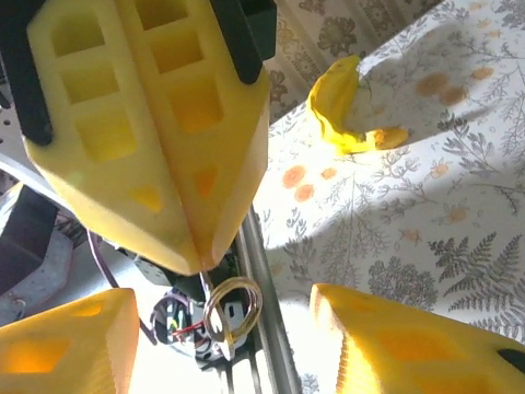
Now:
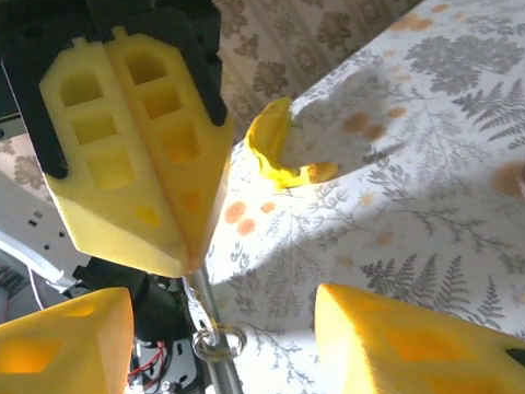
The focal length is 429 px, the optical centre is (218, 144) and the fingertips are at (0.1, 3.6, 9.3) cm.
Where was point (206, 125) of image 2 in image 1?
[232, 82]
